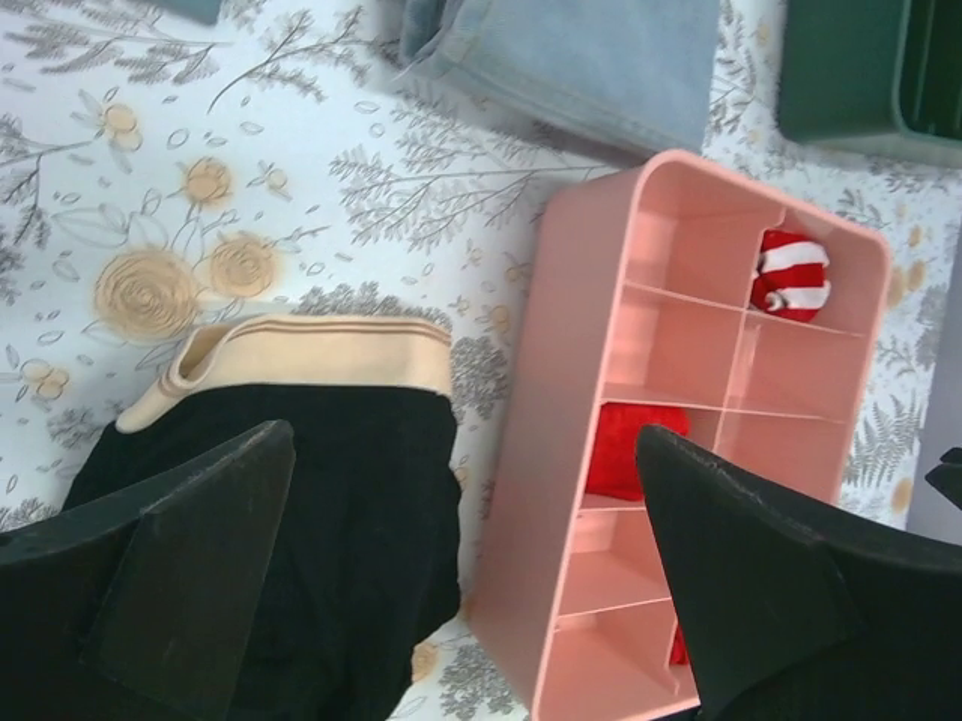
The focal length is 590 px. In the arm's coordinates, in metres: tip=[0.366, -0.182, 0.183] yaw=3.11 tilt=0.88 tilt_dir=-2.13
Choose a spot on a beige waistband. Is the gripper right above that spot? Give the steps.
Beige waistband: pixel (268, 349)
Spot straight below the gripper: (298, 362)
Offset right in the image ≈ -0.012 m
Offset up in the image ≈ 0.007 m
Image right, in the arm's axes = (cos(yaw), sin(yaw)) = (cos(3.11), sin(3.11)) = (-1.000, 0.032)
Image up, in the arm's axes = (-sin(yaw), cos(yaw)) = (-0.032, -1.000)
Move = offset right * image right + offset up * image up = -0.012 * (-1.000, 0.032) + 0.007 * (-0.032, -1.000) = (0.012, -0.007) m
New position = tip + move = (0.366, -0.182) + (0.012, -0.007) = (0.378, -0.189) m
Distance to move = sqrt(0.012^2 + (-0.007)^2) = 0.014 m
Lined up (within 0.02 m)? 0.014 < 0.02, so yes
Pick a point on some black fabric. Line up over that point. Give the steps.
Black fabric: pixel (363, 574)
Spot straight below the gripper: (298, 362)
Offset right in the image ≈ 0.022 m
Offset up in the image ≈ -0.103 m
Image right, in the arm's axes = (cos(yaw), sin(yaw)) = (cos(3.11), sin(3.11)) = (-1.000, 0.032)
Image up, in the arm's axes = (-sin(yaw), cos(yaw)) = (-0.032, -1.000)
Move = offset right * image right + offset up * image up = 0.022 * (-1.000, 0.032) + (-0.103) * (-0.032, -1.000) = (-0.019, 0.104) m
New position = tip + move = (0.366, -0.182) + (-0.019, 0.104) = (0.347, -0.078) m
Distance to move = sqrt((-0.019)^2 + 0.104^2) = 0.106 m
Lined up before moving (within 0.02 m)? 0.106 >= 0.02, so no
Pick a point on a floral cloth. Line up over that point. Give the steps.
Floral cloth: pixel (199, 173)
Spot straight below the gripper: (298, 362)
Offset right in the image ≈ -0.038 m
Offset up in the image ≈ 0.084 m
Image right, in the arm's axes = (cos(yaw), sin(yaw)) = (cos(3.11), sin(3.11)) = (-1.000, 0.032)
Image up, in the arm's axes = (-sin(yaw), cos(yaw)) = (-0.032, -1.000)
Move = offset right * image right + offset up * image up = -0.038 * (-1.000, 0.032) + 0.084 * (-0.032, -1.000) = (0.035, -0.085) m
New position = tip + move = (0.366, -0.182) + (0.035, -0.085) = (0.401, -0.267) m
Distance to move = sqrt(0.035^2 + (-0.085)^2) = 0.092 m
Lined up before moving (within 0.02 m)? 0.092 >= 0.02, so no
